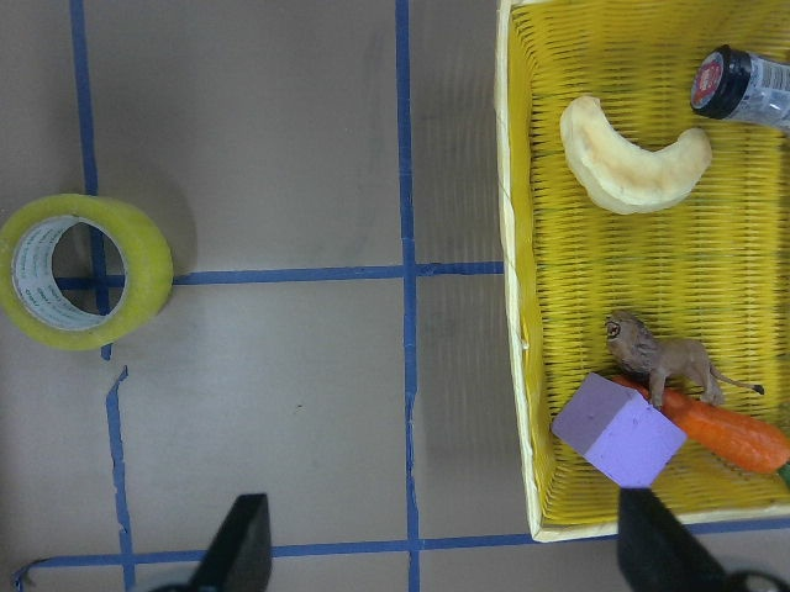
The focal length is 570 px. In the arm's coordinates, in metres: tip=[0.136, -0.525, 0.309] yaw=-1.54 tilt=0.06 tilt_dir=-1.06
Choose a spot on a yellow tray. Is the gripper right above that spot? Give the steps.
Yellow tray: at (700, 265)
Where the gripper would land: (395, 340)
Offset right in the picture ≈ 0.245 m
Offset up in the picture ≈ 0.055 m
Picture right, in the arm's axes = (cos(yaw), sin(yaw)) = (cos(-1.54), sin(-1.54)) = (0.031, -1.000)
Picture up, in the arm's axes = (-sin(yaw), cos(yaw)) = (1.000, 0.031)
Move = offset right × picture right + offset up × picture up = 0.245 × (0.031, -1.000) + 0.055 × (1.000, 0.031) = (0.063, -0.243) m
Target = tip + move = (0.136, -0.525) + (0.063, -0.243) = (0.199, -0.768) m
Length of the move = √(0.063² + (-0.243)²) = 0.251 m
Lined up (within 0.02 m)? 0.251 ≥ 0.02, so no
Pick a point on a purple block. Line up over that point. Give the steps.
Purple block: at (607, 422)
Where the gripper would land: (395, 340)
Offset right in the picture ≈ 0.146 m
Offset up in the picture ≈ -0.053 m
Picture right, in the arm's axes = (cos(yaw), sin(yaw)) = (cos(-1.54), sin(-1.54)) = (0.031, -1.000)
Picture up, in the arm's axes = (-sin(yaw), cos(yaw)) = (1.000, 0.031)
Move = offset right × picture right + offset up × picture up = 0.146 × (0.031, -1.000) + (-0.053) × (1.000, 0.031) = (-0.048, -0.148) m
Target = tip + move = (0.136, -0.525) + (-0.048, -0.148) = (0.088, -0.673) m
Length of the move = √((-0.048)² + (-0.148)²) = 0.156 m
Lined up before moving (within 0.02 m)? 0.156 ≥ 0.02, so no
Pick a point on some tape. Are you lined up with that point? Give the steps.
Tape: at (33, 302)
Where the gripper would land: (395, 340)
Offset right in the picture ≈ -0.261 m
Offset up in the picture ≈ 0.042 m
Picture right, in the arm's axes = (cos(yaw), sin(yaw)) = (cos(-1.54), sin(-1.54)) = (0.031, -1.000)
Picture up, in the arm's axes = (-sin(yaw), cos(yaw)) = (1.000, 0.031)
Move = offset right × picture right + offset up × picture up = -0.261 × (0.031, -1.000) + 0.042 × (1.000, 0.031) = (0.034, 0.262) m
Target = tip + move = (0.136, -0.525) + (0.034, 0.262) = (0.170, -0.263) m
Length of the move = √(0.034² + 0.262²) = 0.264 m
Lined up (within 0.02 m)? 0.264 ≥ 0.02, so no
